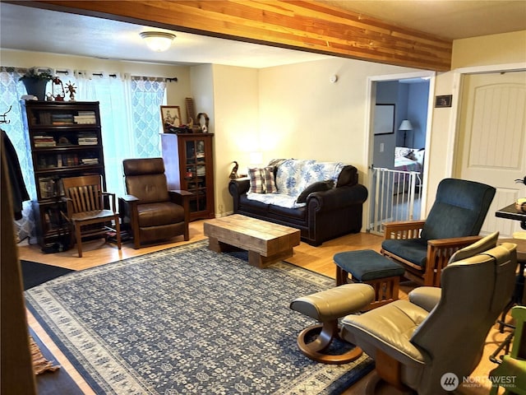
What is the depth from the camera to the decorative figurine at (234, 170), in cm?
598.0
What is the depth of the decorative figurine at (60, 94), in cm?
454.7
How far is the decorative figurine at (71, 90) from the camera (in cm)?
460.5
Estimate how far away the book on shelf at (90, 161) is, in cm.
483.2
